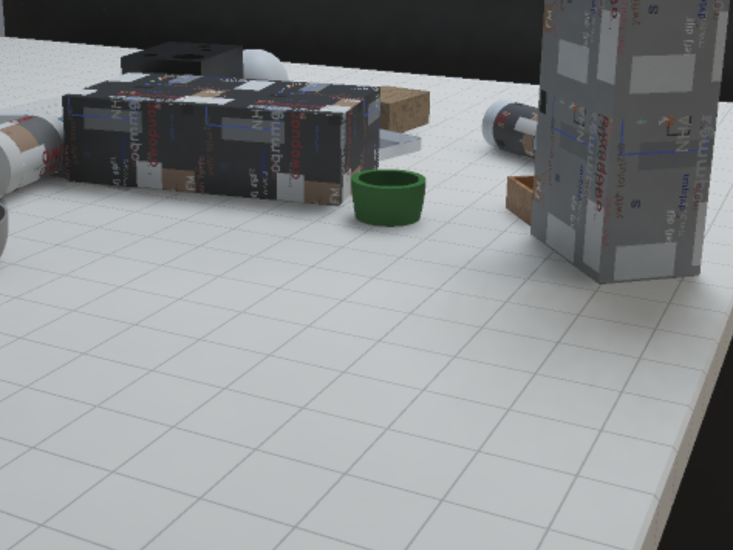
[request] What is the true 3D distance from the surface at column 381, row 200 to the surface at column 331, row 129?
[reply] 6.8 centimeters
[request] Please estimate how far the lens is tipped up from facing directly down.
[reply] 70°
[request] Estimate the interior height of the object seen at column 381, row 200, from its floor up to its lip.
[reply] 2.3 centimeters
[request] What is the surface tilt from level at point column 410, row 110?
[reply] 90°
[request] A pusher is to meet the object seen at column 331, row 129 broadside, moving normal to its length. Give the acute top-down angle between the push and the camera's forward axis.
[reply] 15°
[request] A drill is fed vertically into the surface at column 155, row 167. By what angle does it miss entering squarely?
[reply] 90°
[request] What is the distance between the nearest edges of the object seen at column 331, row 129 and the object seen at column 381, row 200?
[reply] 1.4 centimeters
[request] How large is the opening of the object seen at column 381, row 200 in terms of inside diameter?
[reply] 4.1 centimeters
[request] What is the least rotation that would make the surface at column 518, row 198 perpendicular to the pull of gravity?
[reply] 90°
